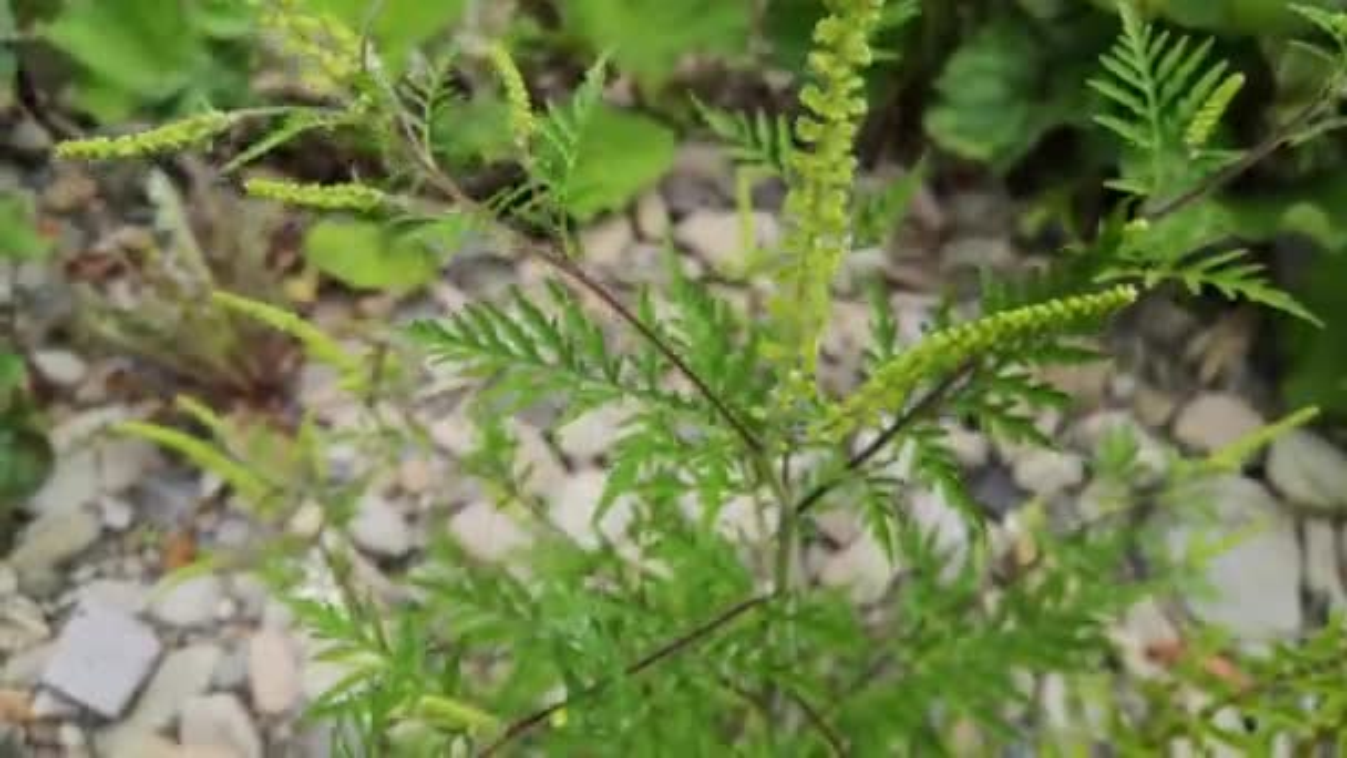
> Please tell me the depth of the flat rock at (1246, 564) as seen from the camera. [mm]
1240 mm
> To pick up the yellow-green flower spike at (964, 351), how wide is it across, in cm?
0.8 cm
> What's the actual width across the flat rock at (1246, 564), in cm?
4.9 cm
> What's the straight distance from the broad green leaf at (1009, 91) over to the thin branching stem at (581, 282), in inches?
24.4 in
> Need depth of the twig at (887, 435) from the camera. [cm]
76.5 cm
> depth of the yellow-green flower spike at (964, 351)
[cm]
67.3 cm
